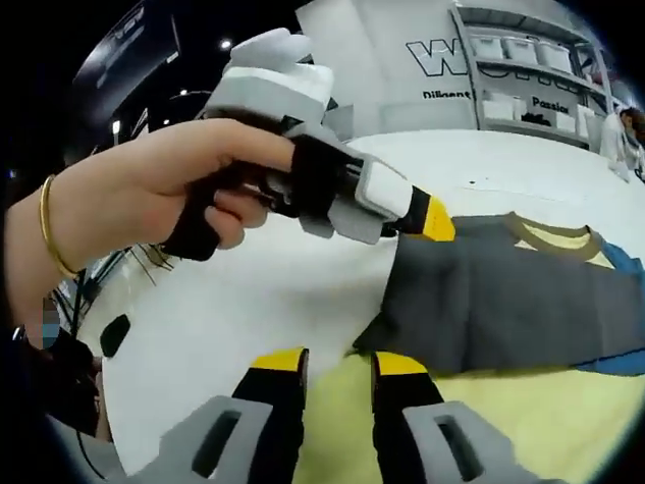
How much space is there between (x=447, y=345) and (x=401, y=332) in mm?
40

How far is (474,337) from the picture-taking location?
0.414 feet

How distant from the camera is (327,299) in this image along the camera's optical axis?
0.226 m

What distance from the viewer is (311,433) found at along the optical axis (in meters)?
0.106

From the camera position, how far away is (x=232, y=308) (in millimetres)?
257

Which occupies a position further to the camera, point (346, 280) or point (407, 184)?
point (346, 280)

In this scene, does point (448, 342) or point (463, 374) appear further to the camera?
point (448, 342)

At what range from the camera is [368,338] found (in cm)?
15.9

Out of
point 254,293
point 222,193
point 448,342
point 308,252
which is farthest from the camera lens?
point 308,252

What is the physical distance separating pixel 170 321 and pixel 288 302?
0.217 meters

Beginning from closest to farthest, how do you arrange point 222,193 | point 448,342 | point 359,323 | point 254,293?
point 222,193 → point 448,342 → point 359,323 → point 254,293

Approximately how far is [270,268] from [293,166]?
231 millimetres

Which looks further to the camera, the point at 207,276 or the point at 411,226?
the point at 207,276

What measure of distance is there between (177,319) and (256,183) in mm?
286

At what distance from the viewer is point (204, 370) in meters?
0.177

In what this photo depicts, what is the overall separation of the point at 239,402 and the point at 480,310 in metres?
0.187

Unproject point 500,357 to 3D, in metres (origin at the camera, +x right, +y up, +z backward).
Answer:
(0.133, -0.085, -0.101)

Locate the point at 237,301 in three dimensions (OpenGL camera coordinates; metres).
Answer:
(-0.115, -0.078, -0.267)

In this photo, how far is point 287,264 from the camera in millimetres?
307

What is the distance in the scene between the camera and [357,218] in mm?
120

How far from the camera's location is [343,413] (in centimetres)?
11.5

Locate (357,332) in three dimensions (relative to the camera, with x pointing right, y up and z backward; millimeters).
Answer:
(30, -81, -178)

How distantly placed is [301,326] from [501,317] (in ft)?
0.627
